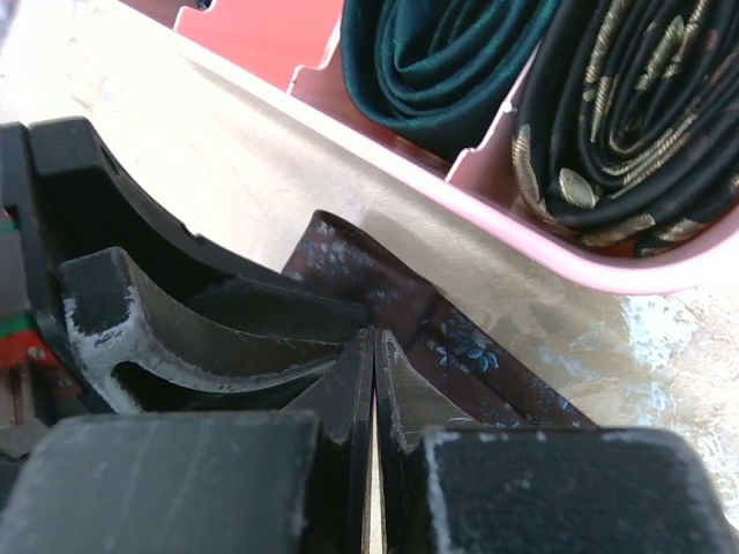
From the camera's point of view, is the surface at x=446, y=312 or the surface at x=64, y=319 farther away?
Answer:
The surface at x=446, y=312.
Distance from camera to the surface at x=27, y=61 minus distance to the surface at x=523, y=352: what is it?
Answer:
Approximately 0.161 meters.
How far does the camera sit from the surface at x=388, y=382?
Answer:
Approximately 0.098 meters.
Estimate how far from the lens the surface at x=426, y=352 is.
Answer:
Approximately 0.194 meters.
Say the depth of the surface at x=537, y=240.
Answer:
Approximately 0.101 meters.
